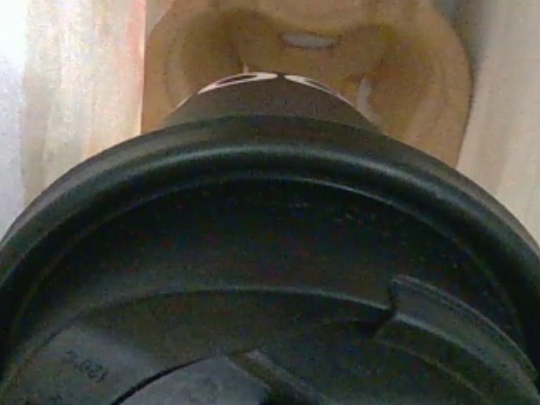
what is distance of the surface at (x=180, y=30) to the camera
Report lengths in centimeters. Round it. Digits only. 23
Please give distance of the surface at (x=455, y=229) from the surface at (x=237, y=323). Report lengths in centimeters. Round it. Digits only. 3
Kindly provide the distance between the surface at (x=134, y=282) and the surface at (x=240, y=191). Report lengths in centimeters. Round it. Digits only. 2
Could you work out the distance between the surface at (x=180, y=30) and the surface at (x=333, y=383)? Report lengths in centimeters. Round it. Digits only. 18
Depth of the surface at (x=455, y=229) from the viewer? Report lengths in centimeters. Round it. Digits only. 8
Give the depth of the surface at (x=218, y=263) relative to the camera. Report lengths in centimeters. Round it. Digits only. 7
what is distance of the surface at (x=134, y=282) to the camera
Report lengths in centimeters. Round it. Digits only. 7
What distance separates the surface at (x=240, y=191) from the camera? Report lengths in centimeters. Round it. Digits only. 8
